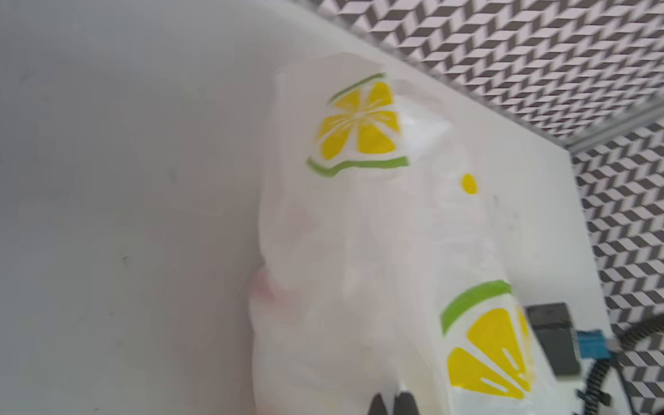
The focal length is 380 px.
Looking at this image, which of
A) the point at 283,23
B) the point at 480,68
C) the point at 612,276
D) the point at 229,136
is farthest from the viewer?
the point at 612,276

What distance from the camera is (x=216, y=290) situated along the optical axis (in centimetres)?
30.2

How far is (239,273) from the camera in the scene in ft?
1.03

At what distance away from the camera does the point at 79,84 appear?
283 mm

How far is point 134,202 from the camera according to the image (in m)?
0.28

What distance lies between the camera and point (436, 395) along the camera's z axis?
98mm

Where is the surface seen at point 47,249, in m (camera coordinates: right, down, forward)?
(-0.172, 0.023, 0.248)

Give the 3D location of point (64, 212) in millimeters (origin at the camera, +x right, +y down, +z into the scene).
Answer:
(-170, 2, 257)

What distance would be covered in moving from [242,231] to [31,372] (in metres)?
0.15

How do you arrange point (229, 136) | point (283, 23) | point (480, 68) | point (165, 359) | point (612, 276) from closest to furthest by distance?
1. point (165, 359)
2. point (229, 136)
3. point (283, 23)
4. point (480, 68)
5. point (612, 276)

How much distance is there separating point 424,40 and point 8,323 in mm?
501

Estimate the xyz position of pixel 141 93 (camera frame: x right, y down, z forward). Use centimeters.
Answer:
(-14.7, -8.4, 30.5)

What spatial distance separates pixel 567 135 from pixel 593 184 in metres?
0.12

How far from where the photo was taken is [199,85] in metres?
0.34

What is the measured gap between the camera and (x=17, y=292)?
236 millimetres

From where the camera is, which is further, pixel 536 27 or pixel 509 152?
pixel 509 152

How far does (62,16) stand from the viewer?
0.950 ft

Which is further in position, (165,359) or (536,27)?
(536,27)

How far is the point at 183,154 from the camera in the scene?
1.017 ft

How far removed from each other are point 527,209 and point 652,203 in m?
0.27

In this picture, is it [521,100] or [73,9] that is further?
[521,100]

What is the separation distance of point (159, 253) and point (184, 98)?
124mm

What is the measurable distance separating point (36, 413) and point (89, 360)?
0.100 feet
